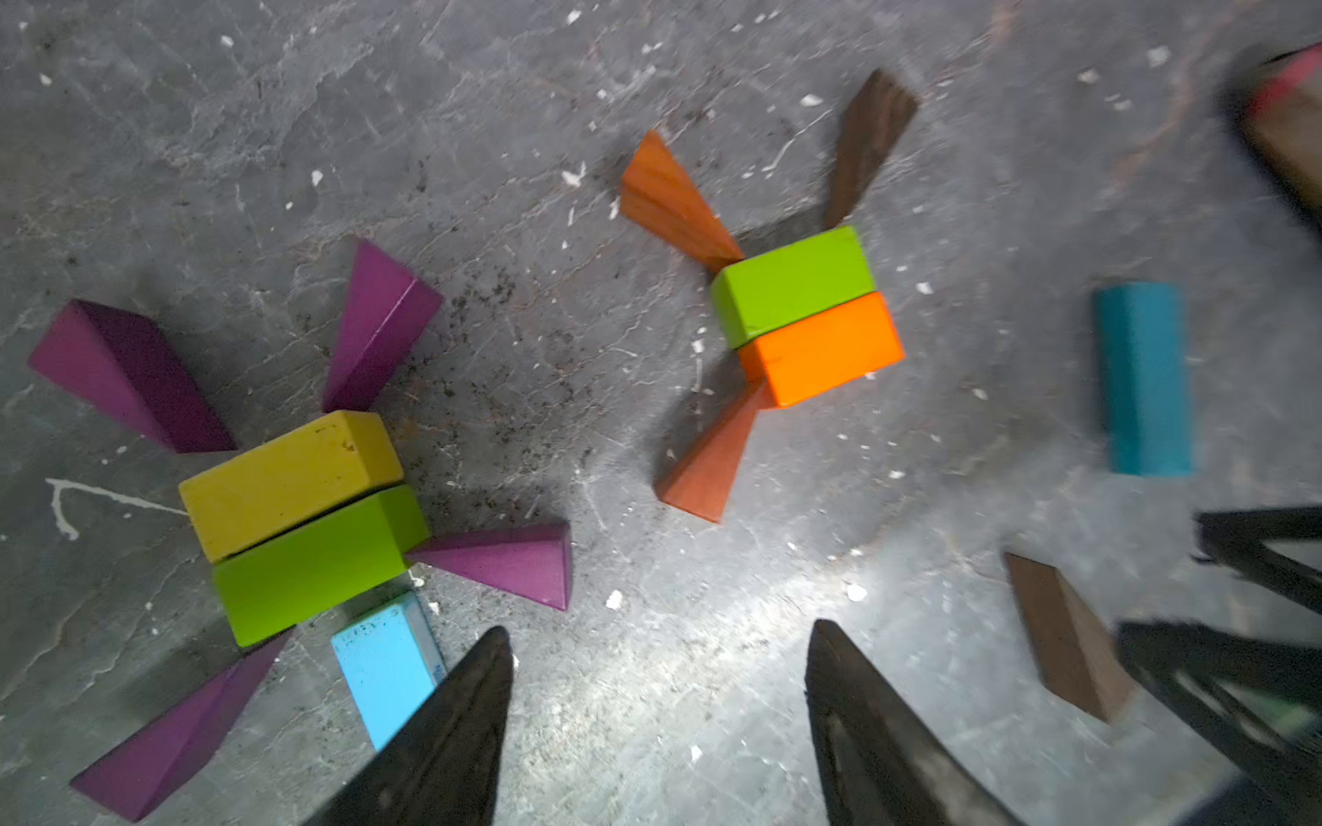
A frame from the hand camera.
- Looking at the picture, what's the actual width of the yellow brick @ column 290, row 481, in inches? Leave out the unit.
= 1.2
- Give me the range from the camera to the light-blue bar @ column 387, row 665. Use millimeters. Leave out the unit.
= 178
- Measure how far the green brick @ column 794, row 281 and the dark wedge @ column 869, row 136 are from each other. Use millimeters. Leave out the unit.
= 72
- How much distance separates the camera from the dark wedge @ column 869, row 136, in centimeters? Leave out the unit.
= 20.2
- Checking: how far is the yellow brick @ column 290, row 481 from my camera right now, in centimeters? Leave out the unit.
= 16.6
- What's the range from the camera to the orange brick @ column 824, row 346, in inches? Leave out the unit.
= 7.5
